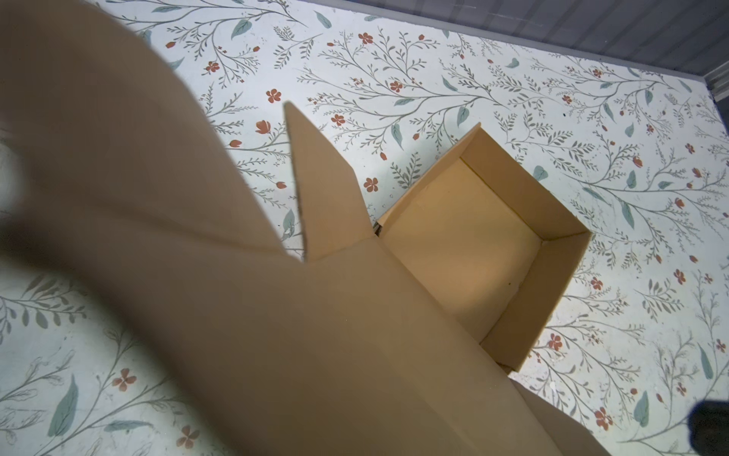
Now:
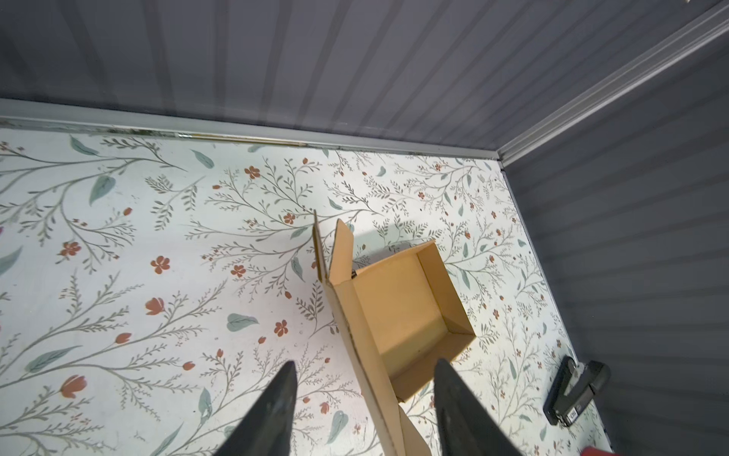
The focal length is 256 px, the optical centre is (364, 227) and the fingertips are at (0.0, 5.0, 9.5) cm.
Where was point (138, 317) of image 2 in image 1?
[249, 131]
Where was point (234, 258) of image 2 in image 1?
[336, 108]
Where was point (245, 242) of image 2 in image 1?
[349, 97]
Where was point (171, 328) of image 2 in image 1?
[272, 149]
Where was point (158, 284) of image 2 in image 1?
[269, 110]
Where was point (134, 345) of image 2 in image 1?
[242, 152]
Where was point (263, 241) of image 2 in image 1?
[366, 100]
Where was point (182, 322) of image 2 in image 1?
[282, 147]
